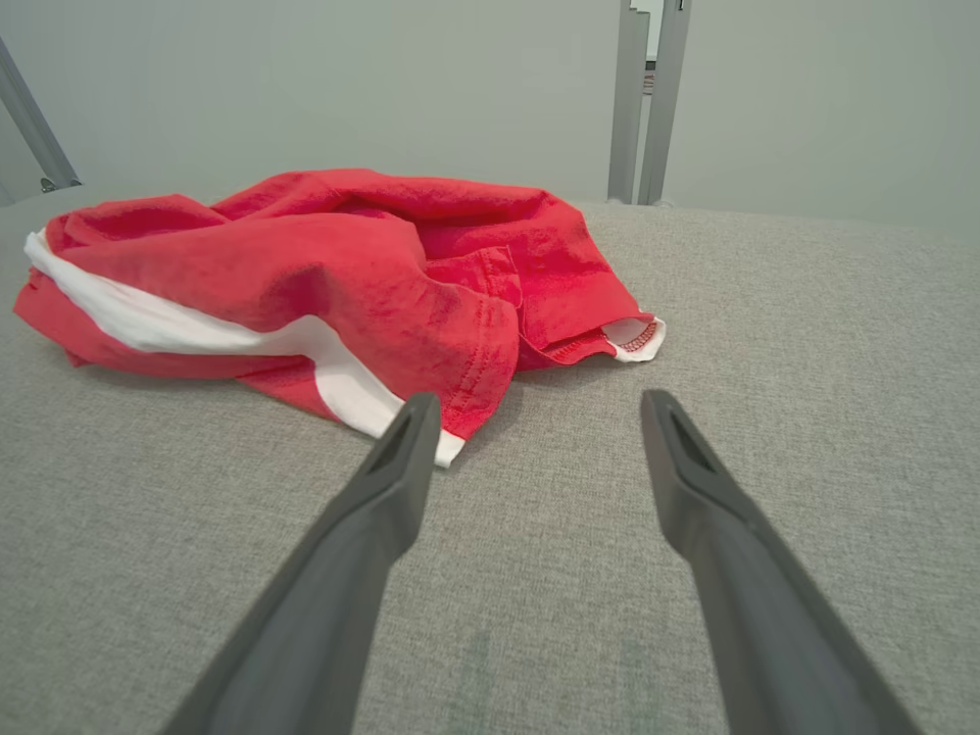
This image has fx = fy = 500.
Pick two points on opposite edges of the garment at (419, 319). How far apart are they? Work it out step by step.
Real size ≈ 33.2 cm
Edge pixels: (30, 275), (658, 346)
Apparent size = sqrt((658 - 30)^2 + (346 - 275)^2) = 632 px
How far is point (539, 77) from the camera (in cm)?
65.0
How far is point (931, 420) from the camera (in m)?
0.221
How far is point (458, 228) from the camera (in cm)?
28.9
